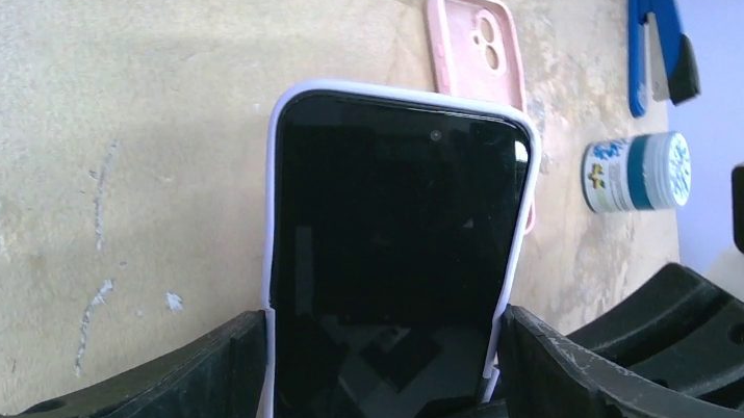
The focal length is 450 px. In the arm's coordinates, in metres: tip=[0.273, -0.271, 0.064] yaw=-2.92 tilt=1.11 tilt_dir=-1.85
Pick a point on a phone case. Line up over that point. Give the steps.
Phone case: pixel (431, 100)
Going straight down, the gripper lands at: (386, 317)
Error right in the picture ≈ -0.017 m, after correcting for the viewing angle (in raw pixels, the point is right of the landing spot)
Error up in the picture ≈ 0.059 m
Picture right, in the arm's axes = (cos(yaw), sin(yaw)) = (cos(-2.92), sin(-2.92)) = (-0.976, -0.220)
Picture up, in the arm's axes = (-sin(yaw), cos(yaw)) = (0.220, -0.976)
Move = error right · picture right + error up · picture up = -0.017 · (-0.976, -0.220) + 0.059 · (0.220, -0.976) = (0.030, -0.054) m
Goal = tip + move = (0.273, -0.271) + (0.030, -0.054) = (0.303, -0.325) m
Length of the move = √(0.030² + (-0.054)²) = 0.062 m
Lined up before the move (within 0.02 m)? 0.062 ≥ 0.02, so no
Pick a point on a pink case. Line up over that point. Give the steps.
Pink case: pixel (471, 29)
Going straight down, the gripper lands at: (386, 317)
Error right in the picture ≈ 0.114 m
Error up in the picture ≈ 0.165 m
Picture right, in the arm's axes = (cos(yaw), sin(yaw)) = (cos(-2.92), sin(-2.92)) = (-0.976, -0.220)
Picture up, in the arm's axes = (-sin(yaw), cos(yaw)) = (0.220, -0.976)
Move = error right · picture right + error up · picture up = 0.114 · (-0.976, -0.220) + 0.165 · (0.220, -0.976) = (-0.075, -0.186) m
Goal = tip + move = (0.273, -0.271) + (-0.075, -0.186) = (0.198, -0.457) m
Length of the move = √((-0.075)² + (-0.186)²) = 0.201 m
Lined up before the move (within 0.02 m)? 0.201 ≥ 0.02, so no
